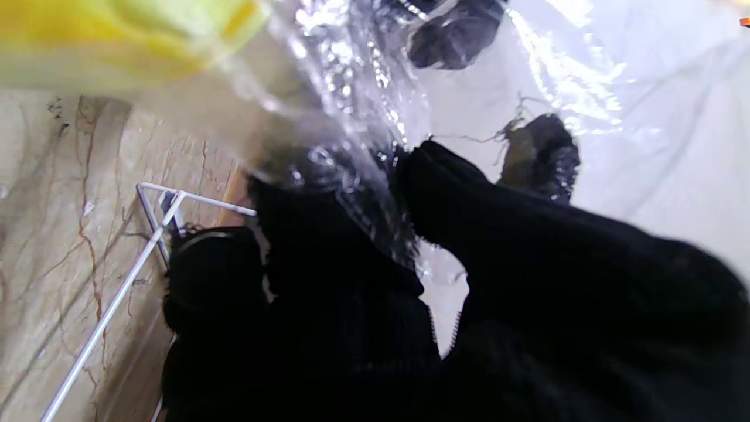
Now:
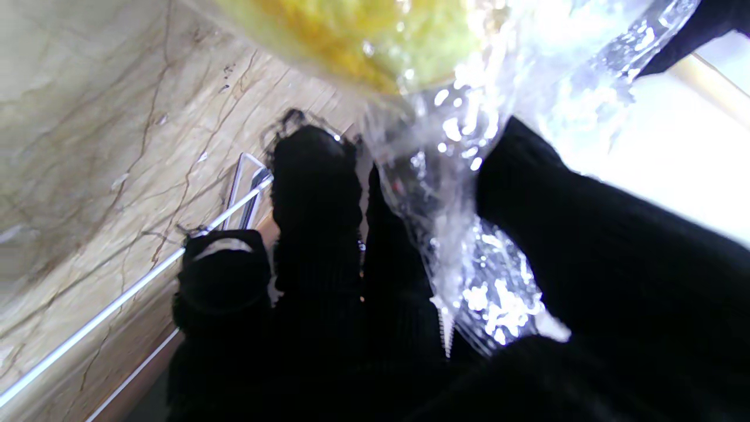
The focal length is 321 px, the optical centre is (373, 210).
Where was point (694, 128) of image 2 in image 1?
out of view
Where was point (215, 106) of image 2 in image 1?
[66, 151]
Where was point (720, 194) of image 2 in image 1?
[624, 40]
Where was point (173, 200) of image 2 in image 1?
[80, 262]
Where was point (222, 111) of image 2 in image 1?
[79, 152]
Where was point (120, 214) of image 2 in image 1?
[22, 303]
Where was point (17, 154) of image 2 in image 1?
out of view
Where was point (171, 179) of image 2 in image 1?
[63, 243]
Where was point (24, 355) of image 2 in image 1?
out of view
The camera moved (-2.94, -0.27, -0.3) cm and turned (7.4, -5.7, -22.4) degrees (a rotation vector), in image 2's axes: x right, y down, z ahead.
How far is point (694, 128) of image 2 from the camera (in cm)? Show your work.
In image 1: out of view, so can't triangulate
Depth by eye ≈ 73.7 cm
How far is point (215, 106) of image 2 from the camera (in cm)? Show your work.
In image 1: (66, 151)
Lens distortion: small
With the camera's turn undone = (66, 151) rotated by (-7.4, 5.7, 22.4) degrees = (162, 101)
Shift in x = 162 − 215 = -53 px
Pixels from centre = 162 − 373 = -211 px
Depth = (focal length × move right − pixels from centre × move ahead) / shift = (321 × (-2.94) − (-211) × (-0.3)) / (-53) = (-943.74 − 63.3) / (-53) = -1007.04 / (-53) = 19.0 cm
